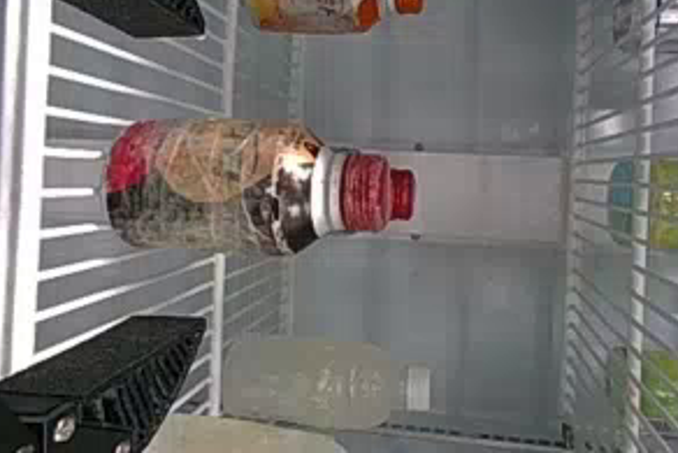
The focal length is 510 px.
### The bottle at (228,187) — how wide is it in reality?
2.3 inches

